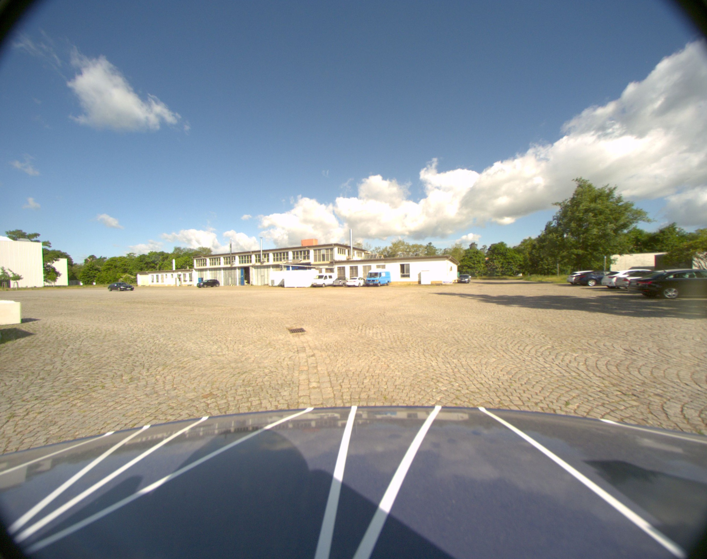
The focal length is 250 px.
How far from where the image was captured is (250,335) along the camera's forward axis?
7.49m

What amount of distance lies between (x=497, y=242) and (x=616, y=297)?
73304 millimetres

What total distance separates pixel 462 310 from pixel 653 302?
9391mm

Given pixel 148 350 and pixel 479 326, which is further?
pixel 479 326

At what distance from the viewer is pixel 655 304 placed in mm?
10920

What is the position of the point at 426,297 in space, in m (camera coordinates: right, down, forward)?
(5.11, 1.11, 17.72)

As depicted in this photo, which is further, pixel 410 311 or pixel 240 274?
pixel 240 274

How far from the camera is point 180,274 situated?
63.9 meters

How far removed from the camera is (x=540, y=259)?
58568 millimetres

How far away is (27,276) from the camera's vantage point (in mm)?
75982

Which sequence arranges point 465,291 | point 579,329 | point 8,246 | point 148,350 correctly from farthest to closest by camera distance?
point 8,246 → point 465,291 → point 579,329 → point 148,350

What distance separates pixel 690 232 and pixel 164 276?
13344 centimetres

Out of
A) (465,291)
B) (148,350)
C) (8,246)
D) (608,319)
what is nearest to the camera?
(148,350)

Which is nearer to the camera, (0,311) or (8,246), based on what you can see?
(0,311)

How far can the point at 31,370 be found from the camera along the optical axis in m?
4.71

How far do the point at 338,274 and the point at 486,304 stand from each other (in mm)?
32124

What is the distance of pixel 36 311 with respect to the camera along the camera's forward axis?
15.0 meters

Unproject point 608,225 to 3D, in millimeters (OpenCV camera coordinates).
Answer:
(27153, -6024, 26593)

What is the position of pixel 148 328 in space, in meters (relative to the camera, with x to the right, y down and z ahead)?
(-7.14, 1.60, 8.60)

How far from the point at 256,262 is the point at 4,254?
8339cm

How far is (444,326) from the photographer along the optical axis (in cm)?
736

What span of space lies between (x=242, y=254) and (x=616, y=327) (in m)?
57.8

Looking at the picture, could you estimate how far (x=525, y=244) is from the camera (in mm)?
73191
